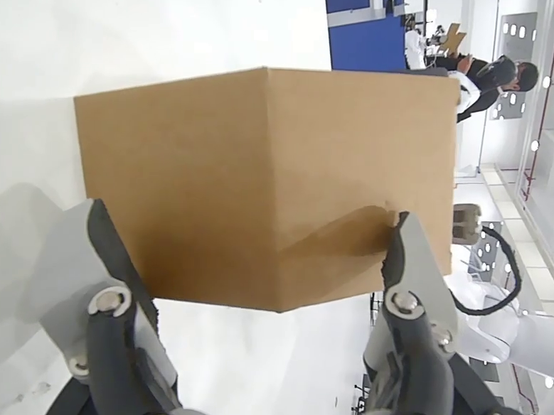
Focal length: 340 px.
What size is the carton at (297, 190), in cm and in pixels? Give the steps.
Physical size ~ 14.7 cm
Endpoints: (85, 190), (452, 190)
Size in the image = 452 - 85 = 367 px
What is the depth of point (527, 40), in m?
5.666
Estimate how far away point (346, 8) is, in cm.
248.6
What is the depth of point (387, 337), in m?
0.084
